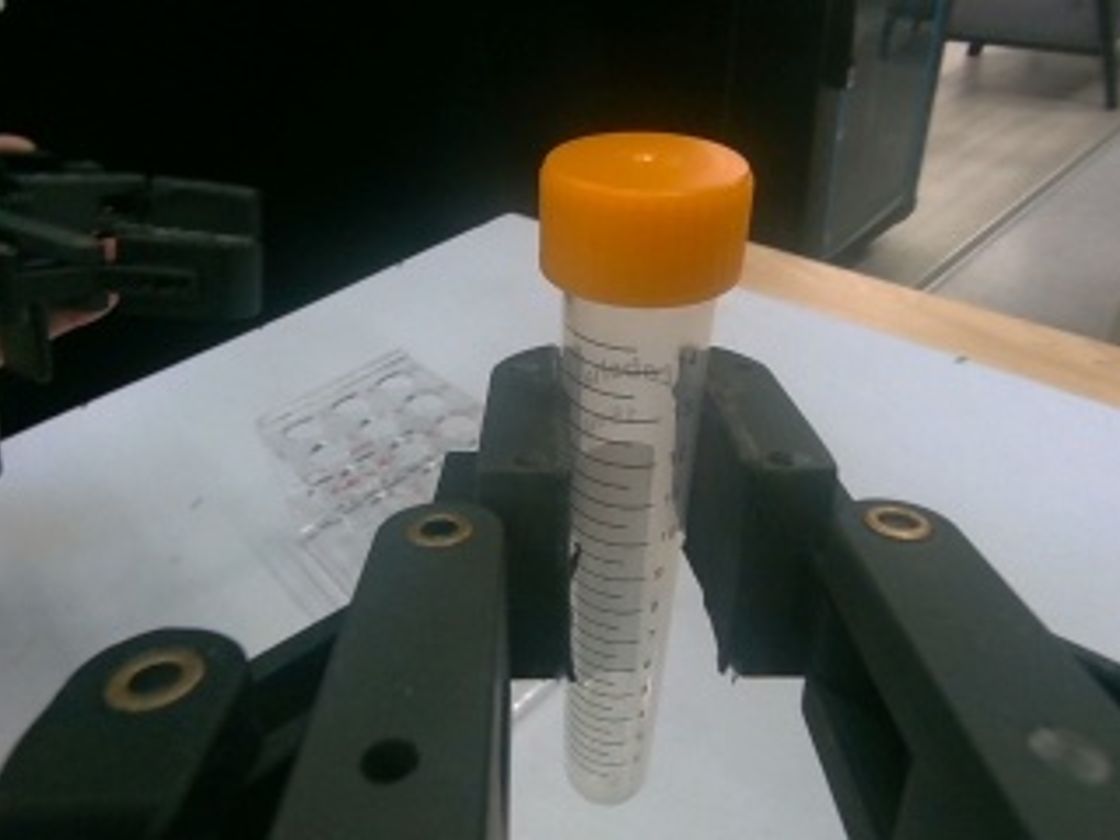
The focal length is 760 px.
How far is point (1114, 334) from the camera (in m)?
1.506
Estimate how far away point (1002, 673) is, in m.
0.052
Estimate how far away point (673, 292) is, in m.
0.068
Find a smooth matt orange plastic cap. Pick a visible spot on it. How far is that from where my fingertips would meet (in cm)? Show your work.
Where the fingertips would meet: at (629, 464), depth ≈ 11.2 cm
Smooth matt orange plastic cap: at (645, 194), depth ≈ 6.2 cm
Forward = object depth - fingertip depth = 6.2 - 11.2 = -5.0 cm
Right of the fingertips ≈ -0.3 cm
Down from the fingertips ≈ -2.5 cm
Straight-line distance = √(forward² + right² + down²) = √((-5.0)² + (-0.3)² + (-2.5)²) = 5.6 cm
